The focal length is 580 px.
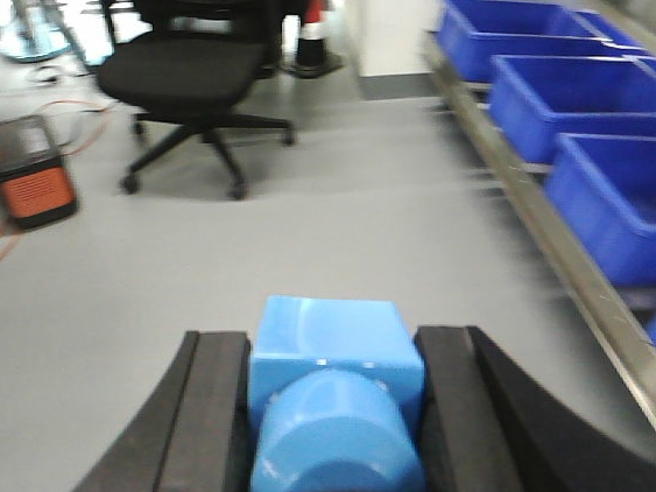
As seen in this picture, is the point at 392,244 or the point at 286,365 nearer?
the point at 286,365

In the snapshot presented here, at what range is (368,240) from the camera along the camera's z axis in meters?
1.78

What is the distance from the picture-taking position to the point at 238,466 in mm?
91

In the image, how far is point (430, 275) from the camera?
1676mm

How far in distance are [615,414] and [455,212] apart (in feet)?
2.50

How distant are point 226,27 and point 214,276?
94.7cm

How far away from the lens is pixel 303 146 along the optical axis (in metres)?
2.18

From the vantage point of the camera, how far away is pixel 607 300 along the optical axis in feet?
3.76

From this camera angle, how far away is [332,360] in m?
0.10

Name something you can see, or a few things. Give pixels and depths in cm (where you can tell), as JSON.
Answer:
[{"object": "light blue block", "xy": [332, 332], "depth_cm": 11.0}, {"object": "bins", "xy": [633, 204]}]

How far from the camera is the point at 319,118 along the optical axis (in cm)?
233.9

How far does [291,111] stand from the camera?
2382 mm

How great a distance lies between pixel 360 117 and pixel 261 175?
0.55 metres

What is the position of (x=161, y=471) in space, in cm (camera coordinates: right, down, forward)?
(-2.3, 3.1, 8.1)

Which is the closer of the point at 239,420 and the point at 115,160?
the point at 239,420

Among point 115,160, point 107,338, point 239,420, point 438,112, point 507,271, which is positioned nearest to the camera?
point 239,420

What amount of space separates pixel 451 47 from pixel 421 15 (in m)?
0.37

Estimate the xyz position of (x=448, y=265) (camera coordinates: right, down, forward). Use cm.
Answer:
(35.3, 5.6, 170.7)
